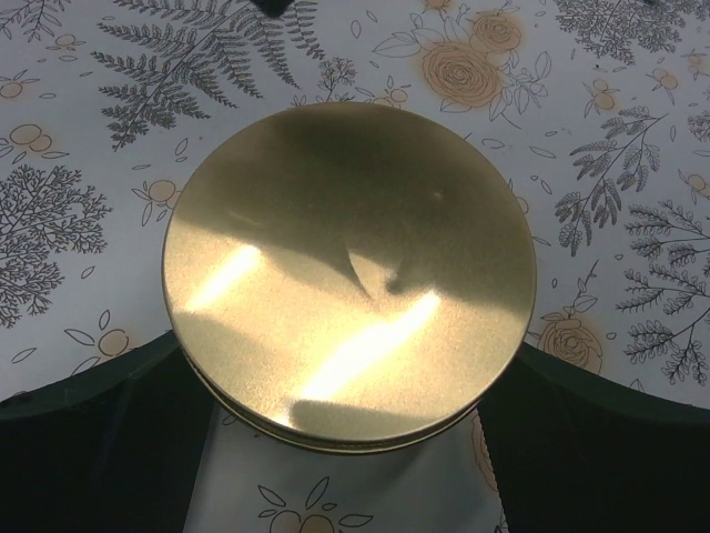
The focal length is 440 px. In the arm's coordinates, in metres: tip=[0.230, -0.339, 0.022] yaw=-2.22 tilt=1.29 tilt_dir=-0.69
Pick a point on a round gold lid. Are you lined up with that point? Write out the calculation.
Round gold lid: pixel (348, 260)
Where the gripper would land if it went straight down: (342, 323)
Gap right in the picture ≈ -0.008 m
Gap up in the picture ≈ -0.005 m (measured in the arm's xy plane; from this camera angle, the point appears above the landing spot)
Picture right, in the arm's axes = (cos(yaw), sin(yaw)) = (cos(-2.22), sin(-2.22)) = (-0.605, -0.797)
Picture up, in the arm's axes = (-sin(yaw), cos(yaw)) = (0.797, -0.605)
Move = gap right · picture right + gap up · picture up = -0.008 · (-0.605, -0.797) + (-0.005) · (0.797, -0.605) = (0.001, 0.009) m
Goal = tip + move = (0.230, -0.339) + (0.001, 0.009) = (0.231, -0.330) m
Length of the move = √(0.001² + 0.009²) = 0.009 m
Lined up (within 0.02 m)? 0.009 < 0.02, so yes
